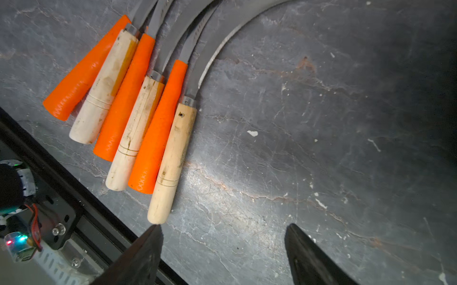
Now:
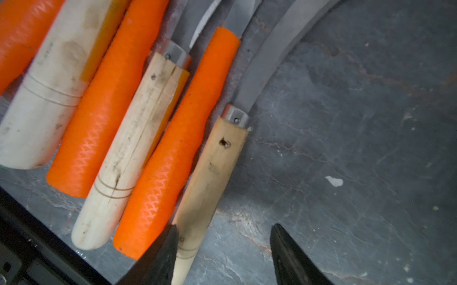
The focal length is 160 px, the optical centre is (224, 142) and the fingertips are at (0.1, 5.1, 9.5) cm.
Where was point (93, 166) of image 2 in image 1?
[117, 140]
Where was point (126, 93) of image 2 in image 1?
[133, 98]
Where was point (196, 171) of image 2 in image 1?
[169, 134]
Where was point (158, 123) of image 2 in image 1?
[148, 111]
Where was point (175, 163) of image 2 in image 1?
[159, 131]
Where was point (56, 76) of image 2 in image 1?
[100, 93]
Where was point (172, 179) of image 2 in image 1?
[158, 141]
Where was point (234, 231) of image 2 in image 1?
[200, 175]
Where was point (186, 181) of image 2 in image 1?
[166, 142]
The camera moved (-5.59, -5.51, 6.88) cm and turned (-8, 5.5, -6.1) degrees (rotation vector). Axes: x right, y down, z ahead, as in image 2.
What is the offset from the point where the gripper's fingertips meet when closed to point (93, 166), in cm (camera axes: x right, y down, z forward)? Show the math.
In image 1: (117, 140)
Lens distortion: small
With the camera's turn undone = (117, 140) rotated by (8, -5.5, 6.1) degrees = (93, 103)
Parallax in y = 103 − 166 = -63 px
Pixels from centre = 103 − 142 = -39 px
Depth = (focal length × move down − pixels from centre × move ahead) / parallax = (160 × (-5.51) − (-39) × 6.88) / (-63) = (-881.6 − (-268.32)) / (-63) = -613.28 / (-63) = 9.7 cm
Right of the camera = (x − centre x) × depth / focal length = (93 − 224) × 9.7 / 160 = -7.9 cm
Down from the camera = (y − centre y) × depth / focal length = (166 − 142) × 9.7 / 160 = 1.5 cm
From the fingertips = (right, down, depth) − fingertips = (-7.9, 1.5, 9.7) − (0.1, 5.1, 9.5) = (-8.0, -3.6, 0.2) cm
Between the fingers? no
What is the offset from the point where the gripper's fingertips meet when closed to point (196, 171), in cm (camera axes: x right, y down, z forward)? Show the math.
In image 1: (169, 134)
Lens distortion: small
With the camera's turn undone = (169, 134) rotated by (8, -5.5, 6.1) degrees = (152, 103)
Parallax in y = 103 − 171 = -68 px
Pixels from centre = 103 − 142 = -39 px
Depth = (focal length × move down − pixels from centre × move ahead) / parallax = (160 × (-5.51) − (-39) × 6.88) / (-68) = (-881.6 − (-268.32)) / (-68) = -613.28 / (-68) = 9.0 cm
Right of the camera = (x − centre x) × depth / focal length = (196 − 224) × 9.0 / 160 = -1.6 cm
Down from the camera = (y − centre y) × depth / focal length = (171 − 142) × 9.0 / 160 = 1.6 cm
From the fingertips = (right, down, depth) − fingertips = (-1.6, 1.6, 9.0) − (0.1, 5.1, 9.5) = (-1.7, -3.5, -0.5) cm
Between the fingers? no
